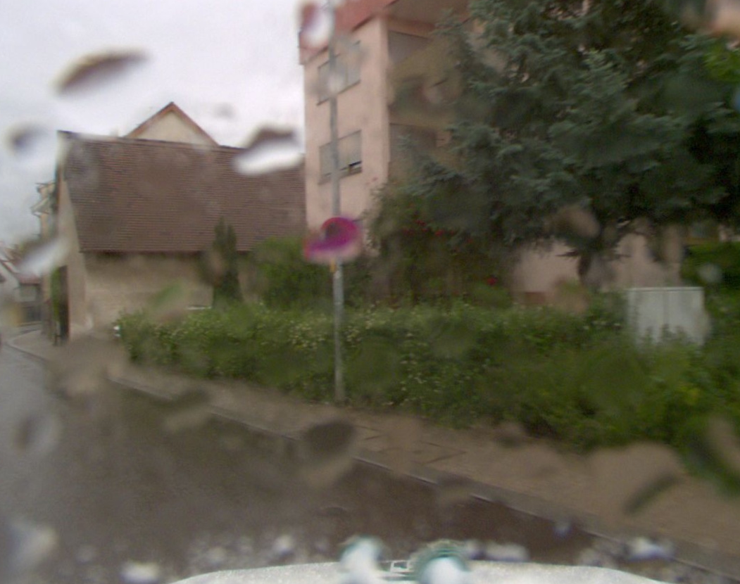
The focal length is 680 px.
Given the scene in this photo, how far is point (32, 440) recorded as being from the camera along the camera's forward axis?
8875mm

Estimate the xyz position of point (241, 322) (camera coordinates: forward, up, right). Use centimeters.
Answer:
(1353, -61, -249)

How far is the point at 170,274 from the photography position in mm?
29293

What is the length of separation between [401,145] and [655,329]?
198 inches

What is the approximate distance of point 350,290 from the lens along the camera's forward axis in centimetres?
1941

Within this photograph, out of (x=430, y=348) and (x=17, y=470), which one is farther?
(x=430, y=348)

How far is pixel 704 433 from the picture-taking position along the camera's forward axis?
6002mm

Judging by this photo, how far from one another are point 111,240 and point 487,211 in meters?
21.6

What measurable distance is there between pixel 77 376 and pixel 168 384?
16750mm

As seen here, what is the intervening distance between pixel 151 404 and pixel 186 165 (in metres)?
16.6

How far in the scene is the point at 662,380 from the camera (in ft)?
19.6

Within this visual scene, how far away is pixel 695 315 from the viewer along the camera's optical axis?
7311mm

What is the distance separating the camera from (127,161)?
30912 mm

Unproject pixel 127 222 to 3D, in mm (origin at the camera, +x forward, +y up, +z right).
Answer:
(28878, 2841, -10016)

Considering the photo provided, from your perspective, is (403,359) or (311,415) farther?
(311,415)

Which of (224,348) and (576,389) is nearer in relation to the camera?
(576,389)

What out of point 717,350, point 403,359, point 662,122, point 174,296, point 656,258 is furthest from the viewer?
point 174,296

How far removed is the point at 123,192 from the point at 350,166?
470 inches

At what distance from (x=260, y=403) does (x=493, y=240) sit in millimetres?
4477

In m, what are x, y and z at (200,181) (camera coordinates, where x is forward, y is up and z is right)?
(32.30, 5.04, -7.84)

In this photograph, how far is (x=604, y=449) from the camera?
6286 mm

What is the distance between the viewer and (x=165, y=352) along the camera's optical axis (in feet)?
59.8

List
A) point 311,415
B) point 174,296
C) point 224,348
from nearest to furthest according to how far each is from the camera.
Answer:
point 311,415 < point 224,348 < point 174,296
